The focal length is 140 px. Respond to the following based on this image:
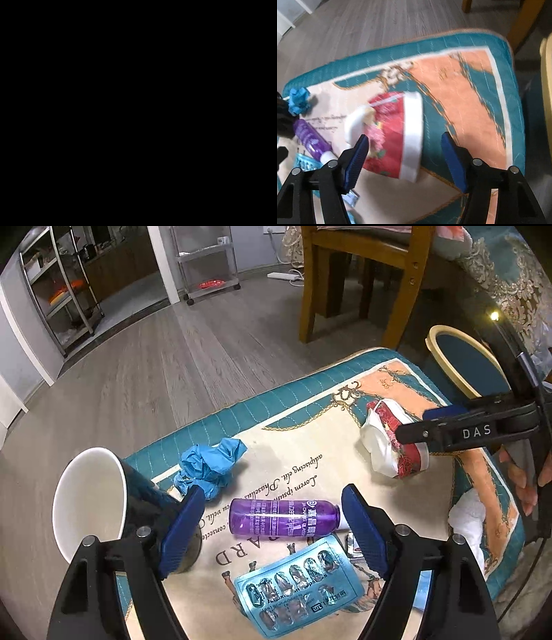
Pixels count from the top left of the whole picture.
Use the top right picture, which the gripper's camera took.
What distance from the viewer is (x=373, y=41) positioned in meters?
0.519

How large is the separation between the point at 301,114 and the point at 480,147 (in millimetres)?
308

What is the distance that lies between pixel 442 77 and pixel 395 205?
163mm

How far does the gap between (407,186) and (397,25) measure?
0.594 m

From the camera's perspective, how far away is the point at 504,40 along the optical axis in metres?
0.163

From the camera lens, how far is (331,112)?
0.187 m

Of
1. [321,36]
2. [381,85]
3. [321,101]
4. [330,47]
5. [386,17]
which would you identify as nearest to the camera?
[381,85]

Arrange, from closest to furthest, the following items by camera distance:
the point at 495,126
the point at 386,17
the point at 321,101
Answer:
1. the point at 495,126
2. the point at 321,101
3. the point at 386,17

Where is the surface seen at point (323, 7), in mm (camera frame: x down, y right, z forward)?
(-1105, -963, 886)

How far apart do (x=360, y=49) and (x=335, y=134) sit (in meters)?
0.480

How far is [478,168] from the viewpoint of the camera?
0.069m

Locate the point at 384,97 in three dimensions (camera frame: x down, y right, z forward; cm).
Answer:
(-1.5, -3.2, 14.2)

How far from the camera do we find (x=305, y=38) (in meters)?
0.769

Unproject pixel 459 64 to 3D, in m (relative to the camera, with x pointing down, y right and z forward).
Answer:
(-0.057, 0.056, 0.151)

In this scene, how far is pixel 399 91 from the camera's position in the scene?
16.6 cm

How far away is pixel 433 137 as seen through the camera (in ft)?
0.476

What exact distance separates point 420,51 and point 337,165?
0.525ft

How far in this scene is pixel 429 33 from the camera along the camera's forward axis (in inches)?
18.16

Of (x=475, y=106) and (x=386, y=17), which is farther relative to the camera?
(x=386, y=17)

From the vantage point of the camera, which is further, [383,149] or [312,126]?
[312,126]

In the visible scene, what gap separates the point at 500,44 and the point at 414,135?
173mm

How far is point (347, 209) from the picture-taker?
14.5 centimetres

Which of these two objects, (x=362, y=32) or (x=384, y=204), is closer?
(x=384, y=204)
